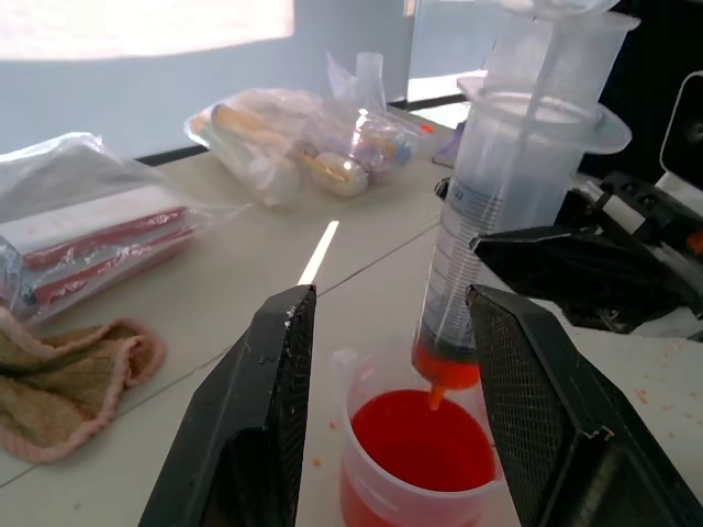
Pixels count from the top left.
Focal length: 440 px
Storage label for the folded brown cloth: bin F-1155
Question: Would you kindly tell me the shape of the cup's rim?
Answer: Round

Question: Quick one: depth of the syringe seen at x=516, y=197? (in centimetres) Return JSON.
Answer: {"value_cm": 15.7}

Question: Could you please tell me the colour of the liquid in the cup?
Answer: Red

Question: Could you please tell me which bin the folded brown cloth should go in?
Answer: The folded brown cloth should go in bin F-1155.

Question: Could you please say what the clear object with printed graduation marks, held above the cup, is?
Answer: A large plastic syringe

